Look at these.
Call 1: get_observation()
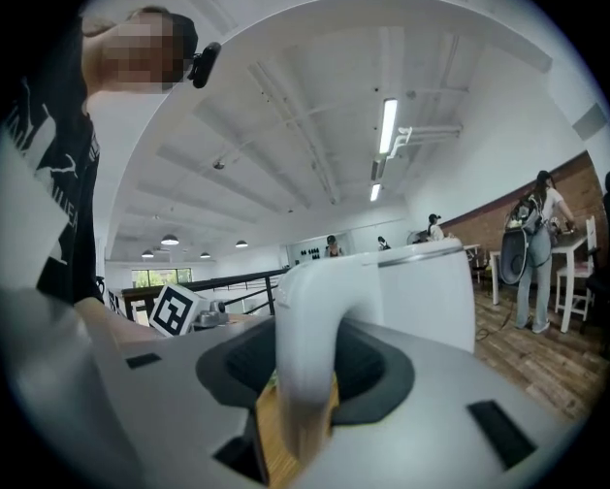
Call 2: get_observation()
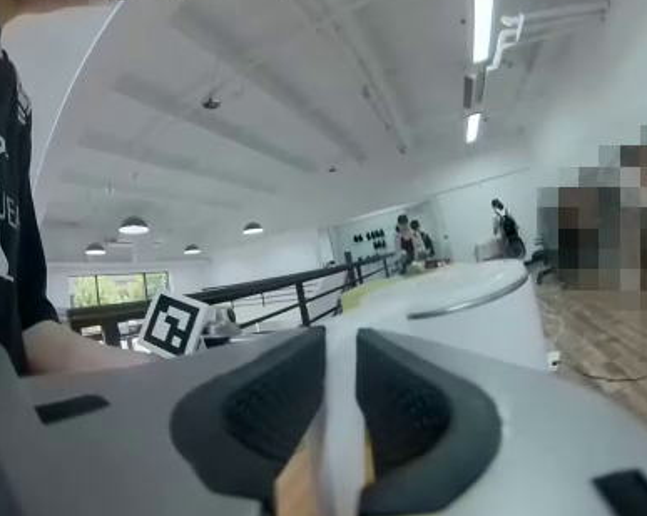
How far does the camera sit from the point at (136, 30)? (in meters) ~1.73 m.
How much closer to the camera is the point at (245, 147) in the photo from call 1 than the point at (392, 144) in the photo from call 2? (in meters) 3.10 m.
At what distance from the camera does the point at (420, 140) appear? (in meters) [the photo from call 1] ~2.00 m.
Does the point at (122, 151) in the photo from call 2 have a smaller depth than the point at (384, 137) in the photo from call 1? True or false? False.
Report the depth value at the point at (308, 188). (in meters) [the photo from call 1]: ~5.27 m.
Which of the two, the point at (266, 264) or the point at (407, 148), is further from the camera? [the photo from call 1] The point at (266, 264).
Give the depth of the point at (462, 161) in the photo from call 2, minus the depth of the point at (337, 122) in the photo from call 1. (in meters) 2.93 m.
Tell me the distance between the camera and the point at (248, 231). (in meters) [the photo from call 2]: ~7.21 m.
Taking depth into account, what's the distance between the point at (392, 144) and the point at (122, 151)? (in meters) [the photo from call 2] ~6.16 m.
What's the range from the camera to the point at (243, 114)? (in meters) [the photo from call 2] ~3.99 m.
